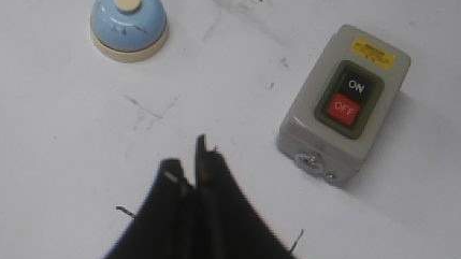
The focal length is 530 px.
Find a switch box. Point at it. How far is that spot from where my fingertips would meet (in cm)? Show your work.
Where the fingertips would meet: pixel (197, 198), depth ~ 11.7 cm
Switch box: pixel (333, 119), depth ~ 34.6 cm
Ahead = object depth - fingertip depth = 34.6 - 11.7 = 22.9 cm
Right of the fingertips ~ 9.5 cm
Down from the fingertips ~ 1.1 cm
Distance = sqrt(ahead**2 + right**2 + down**2) = sqrt(22.9**2 + 9.5**2 + 1.1**2) = 24.8 cm
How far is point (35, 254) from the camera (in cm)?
34.1
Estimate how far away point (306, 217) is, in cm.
36.5
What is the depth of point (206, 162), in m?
0.109
